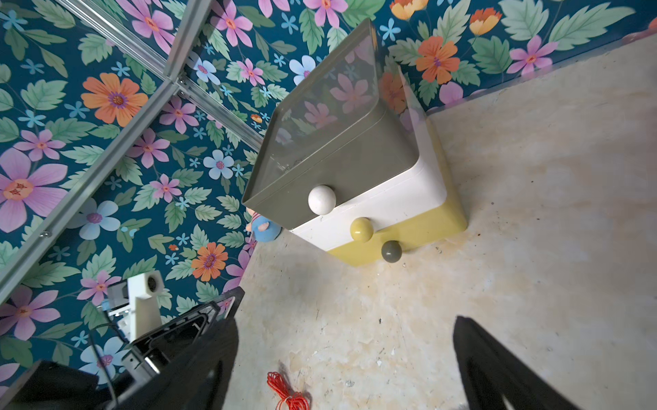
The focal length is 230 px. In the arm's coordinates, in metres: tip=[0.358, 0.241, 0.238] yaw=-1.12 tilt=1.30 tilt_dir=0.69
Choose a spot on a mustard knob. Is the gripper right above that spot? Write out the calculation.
Mustard knob: at (361, 229)
Spot straight below the gripper: (492, 388)
Error right in the picture: about -0.057 m
Error up in the picture: about 0.133 m
Picture right, in the arm's axes = (cos(yaw), sin(yaw)) = (cos(-1.12), sin(-1.12)) = (0.436, -0.900)
Picture up, in the arm's axes = (-sin(yaw), cos(yaw)) = (0.900, 0.436)
Move = error right * picture right + error up * picture up = -0.057 * (0.436, -0.900) + 0.133 * (0.900, 0.436) = (0.095, 0.109) m
New position = tip + move = (0.358, 0.241) + (0.095, 0.109) = (0.453, 0.350) m
Length of the move = sqrt(0.095^2 + 0.109^2) = 0.145 m
Lined up (within 0.02 m)? 0.145 >= 0.02, so no
